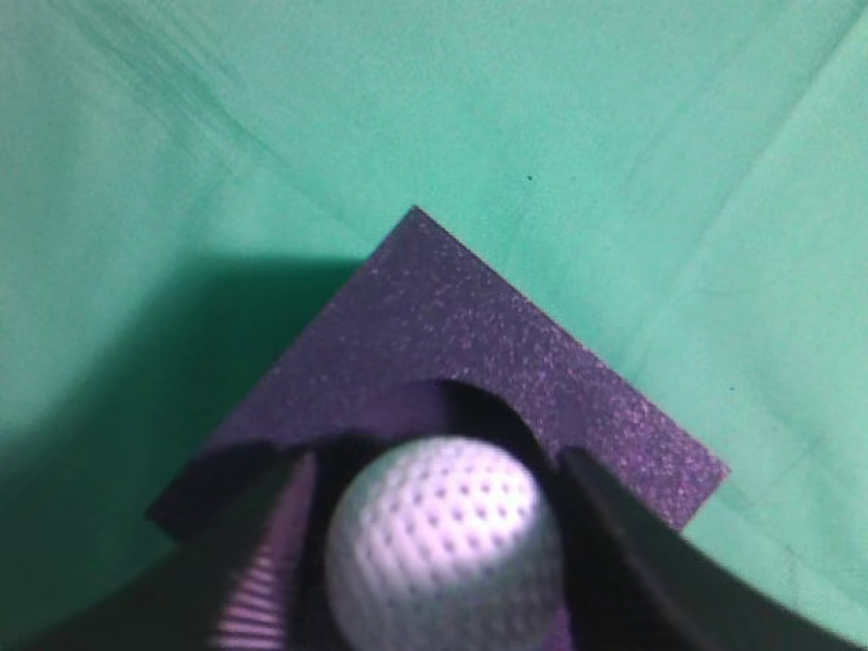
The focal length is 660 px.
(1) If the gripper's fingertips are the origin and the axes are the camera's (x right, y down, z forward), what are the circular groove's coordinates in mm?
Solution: (7, -6, 3)
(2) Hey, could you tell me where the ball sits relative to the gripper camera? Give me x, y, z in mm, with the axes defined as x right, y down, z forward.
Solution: (1, 36, 98)
